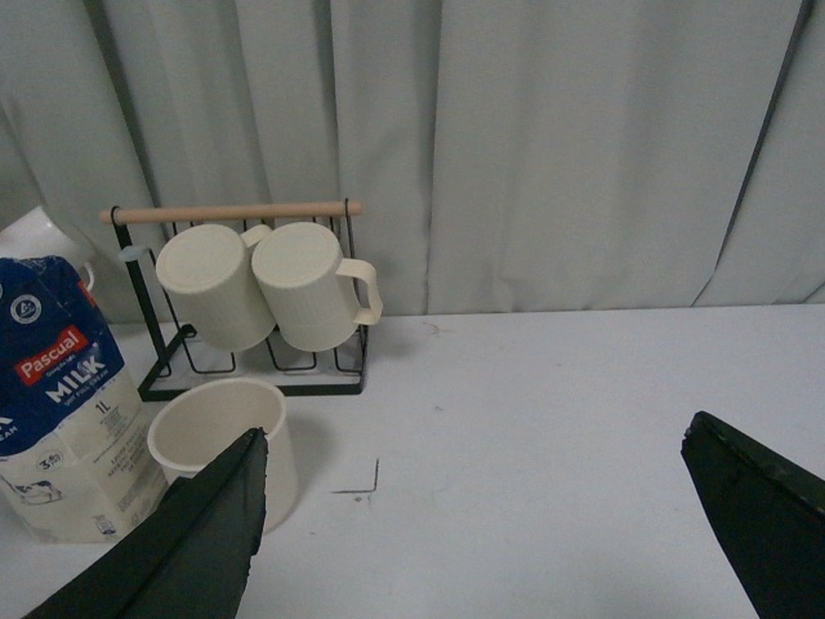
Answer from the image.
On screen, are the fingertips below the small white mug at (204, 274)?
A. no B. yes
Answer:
B.
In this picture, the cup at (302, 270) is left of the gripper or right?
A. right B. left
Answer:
B.
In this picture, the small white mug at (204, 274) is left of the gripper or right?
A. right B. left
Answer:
B.
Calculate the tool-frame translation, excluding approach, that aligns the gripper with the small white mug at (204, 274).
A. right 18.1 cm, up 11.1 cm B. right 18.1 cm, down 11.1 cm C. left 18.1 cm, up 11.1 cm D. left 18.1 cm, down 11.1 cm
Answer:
D.
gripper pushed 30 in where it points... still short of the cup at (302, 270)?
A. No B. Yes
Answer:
A.
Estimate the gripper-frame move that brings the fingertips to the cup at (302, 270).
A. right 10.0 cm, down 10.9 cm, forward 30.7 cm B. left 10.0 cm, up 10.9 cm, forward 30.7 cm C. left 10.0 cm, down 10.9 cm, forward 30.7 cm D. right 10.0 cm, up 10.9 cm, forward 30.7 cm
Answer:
C.
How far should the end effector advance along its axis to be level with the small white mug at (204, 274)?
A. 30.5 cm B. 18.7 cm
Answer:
A.
